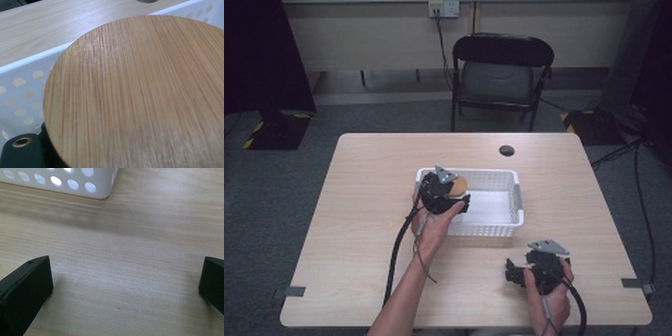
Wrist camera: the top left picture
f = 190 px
Input: How far does the spot at pixel (24,132) sit from the disc at (166,102)?
Output: 6.7 inches.
Input: what's the real distance the spot at pixel (190,4) to the spot at pixel (131,2)
Output: 6.6 inches.
Input: How far does the disc at (166,102) lie from the point of view of this shot?
Output: 1.8 inches.
Input: The spot at pixel (38,40) is how far from the spot at pixel (42,30)?
Output: 0.9 inches.
Input: how far past the spot at pixel (210,0) is the spot at pixel (131,2), depth-wise
Output: 5.5 inches.
Input: Taking 3 inches as the threshold, is the spot at pixel (24,132) beyond it from the camera? True or false?
Output: True.
Input: Tell which is farther away: the spot at pixel (42,30) or the spot at pixel (190,4).
Output: The spot at pixel (42,30).
Input: What is the true 3D distance from the spot at pixel (210,0) to the spot at pixel (190,8)?
Output: 1.0 inches.
